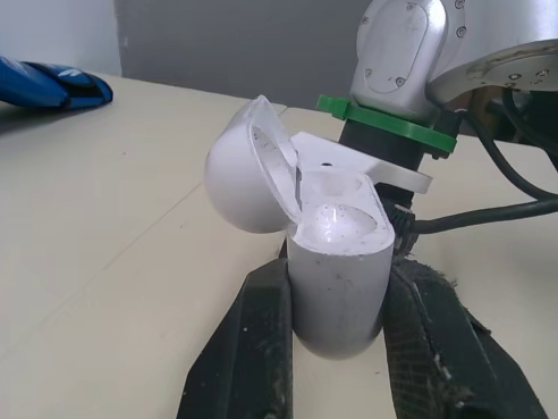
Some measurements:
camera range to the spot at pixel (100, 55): 82.4 centimeters
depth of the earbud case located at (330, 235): 8.2 centimeters
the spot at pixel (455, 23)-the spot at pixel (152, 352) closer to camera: The spot at pixel (455, 23)
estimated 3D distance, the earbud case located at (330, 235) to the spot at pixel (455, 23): 16.4 centimeters
